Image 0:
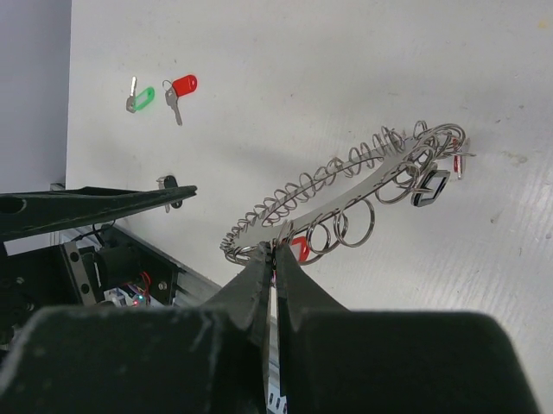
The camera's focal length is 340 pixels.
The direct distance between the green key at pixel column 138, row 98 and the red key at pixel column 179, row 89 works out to 93 mm.
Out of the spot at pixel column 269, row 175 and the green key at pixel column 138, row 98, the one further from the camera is the green key at pixel column 138, row 98.
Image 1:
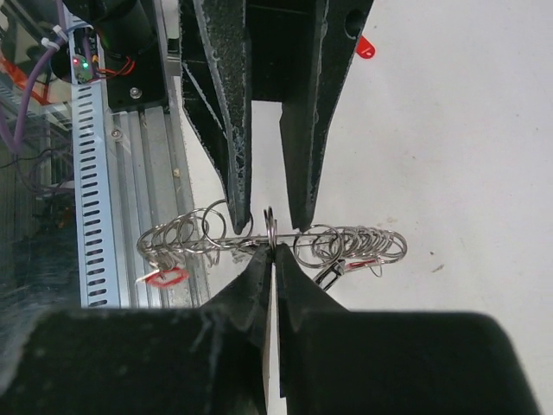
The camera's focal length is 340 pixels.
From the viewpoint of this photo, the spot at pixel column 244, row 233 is 355 mm away.
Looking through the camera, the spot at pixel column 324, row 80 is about 124 mm away.
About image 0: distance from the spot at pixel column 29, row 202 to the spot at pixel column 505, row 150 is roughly 306 mm
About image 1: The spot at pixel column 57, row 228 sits 360 mm from the camera.
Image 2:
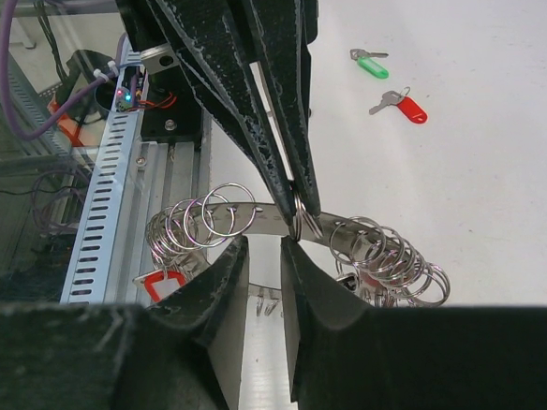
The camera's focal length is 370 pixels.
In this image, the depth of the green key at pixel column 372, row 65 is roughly 488 mm.
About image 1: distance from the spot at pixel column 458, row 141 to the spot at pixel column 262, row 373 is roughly 410 mm
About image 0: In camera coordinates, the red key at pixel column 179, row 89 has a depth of 447 mm.
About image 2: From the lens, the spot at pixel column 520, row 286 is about 322 mm away.
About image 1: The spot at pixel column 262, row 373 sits 59 mm from the camera.
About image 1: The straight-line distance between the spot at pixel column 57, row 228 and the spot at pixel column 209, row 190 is 167 mm.
